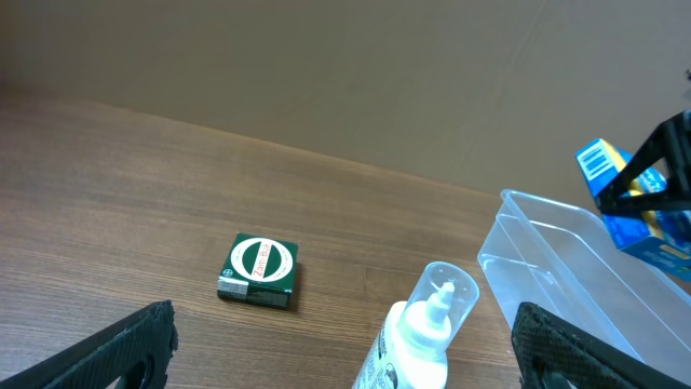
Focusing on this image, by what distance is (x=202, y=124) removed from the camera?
1.933ft

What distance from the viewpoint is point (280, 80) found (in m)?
0.553

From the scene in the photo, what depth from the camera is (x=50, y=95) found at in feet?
1.763

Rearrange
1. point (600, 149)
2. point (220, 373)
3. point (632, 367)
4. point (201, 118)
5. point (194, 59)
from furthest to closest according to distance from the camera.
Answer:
point (201, 118) → point (194, 59) → point (600, 149) → point (220, 373) → point (632, 367)

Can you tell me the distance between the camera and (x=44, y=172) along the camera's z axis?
38.3 cm

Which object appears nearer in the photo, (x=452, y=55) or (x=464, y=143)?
(x=452, y=55)

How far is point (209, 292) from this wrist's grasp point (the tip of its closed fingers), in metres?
0.247

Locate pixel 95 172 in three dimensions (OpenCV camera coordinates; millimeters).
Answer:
(-294, -27, 406)

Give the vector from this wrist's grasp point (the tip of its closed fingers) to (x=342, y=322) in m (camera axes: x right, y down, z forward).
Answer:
(-0.003, 0.081, 0.221)

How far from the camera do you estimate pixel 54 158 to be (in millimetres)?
410

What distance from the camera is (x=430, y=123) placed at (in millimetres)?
595

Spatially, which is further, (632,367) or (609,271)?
(609,271)

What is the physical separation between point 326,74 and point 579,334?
1.744 feet

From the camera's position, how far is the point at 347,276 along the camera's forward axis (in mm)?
370

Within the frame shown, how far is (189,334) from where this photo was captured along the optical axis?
0.267 metres

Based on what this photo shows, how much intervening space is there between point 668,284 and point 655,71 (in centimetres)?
39.9

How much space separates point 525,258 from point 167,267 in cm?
35.7

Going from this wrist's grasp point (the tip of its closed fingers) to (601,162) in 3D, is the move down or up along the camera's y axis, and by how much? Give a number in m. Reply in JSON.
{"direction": "up", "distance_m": 0.064}

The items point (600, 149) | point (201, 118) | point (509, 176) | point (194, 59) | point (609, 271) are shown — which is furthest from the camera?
point (509, 176)

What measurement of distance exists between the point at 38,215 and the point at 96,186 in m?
0.067

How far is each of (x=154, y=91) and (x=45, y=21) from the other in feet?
0.537

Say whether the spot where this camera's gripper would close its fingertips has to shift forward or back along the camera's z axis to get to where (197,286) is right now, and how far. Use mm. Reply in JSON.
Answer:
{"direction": "forward", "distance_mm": 211}

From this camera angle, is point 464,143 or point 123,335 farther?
point 464,143

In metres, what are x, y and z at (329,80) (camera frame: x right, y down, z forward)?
(-0.027, -0.182, 0.555)

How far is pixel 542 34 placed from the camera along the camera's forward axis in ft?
1.715

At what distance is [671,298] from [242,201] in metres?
0.464

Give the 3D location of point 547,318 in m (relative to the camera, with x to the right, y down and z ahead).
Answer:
(0.047, 0.029, 0.081)
